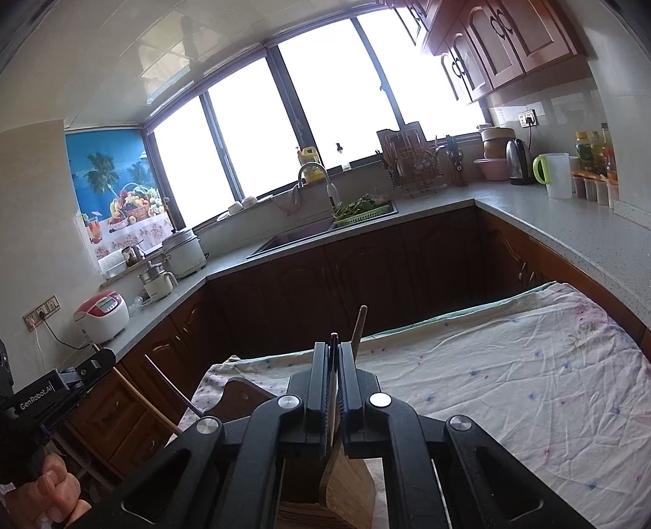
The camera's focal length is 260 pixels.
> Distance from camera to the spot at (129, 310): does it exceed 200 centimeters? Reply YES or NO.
NO
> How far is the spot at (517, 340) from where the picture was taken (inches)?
Roughly 12.2 inches.
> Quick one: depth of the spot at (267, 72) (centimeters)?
The depth is 158.9 centimeters.
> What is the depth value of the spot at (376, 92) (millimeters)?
The camera is 1521 millimeters from the spot at (376, 92).
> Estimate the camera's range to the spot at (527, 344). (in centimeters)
Depth: 29.5 centimeters.
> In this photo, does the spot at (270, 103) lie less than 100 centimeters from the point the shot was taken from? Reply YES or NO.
NO
